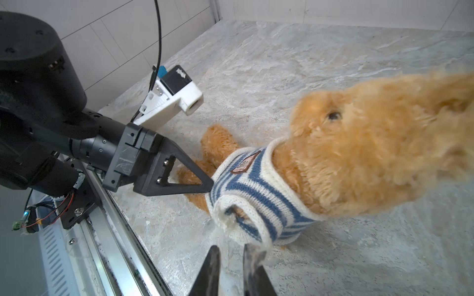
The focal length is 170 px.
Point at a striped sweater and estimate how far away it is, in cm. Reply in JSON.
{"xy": [250, 187], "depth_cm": 14.3}
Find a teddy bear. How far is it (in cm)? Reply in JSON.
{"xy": [379, 140], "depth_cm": 9.8}
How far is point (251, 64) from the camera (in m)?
0.478
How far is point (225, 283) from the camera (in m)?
0.215
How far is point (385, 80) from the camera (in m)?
0.110
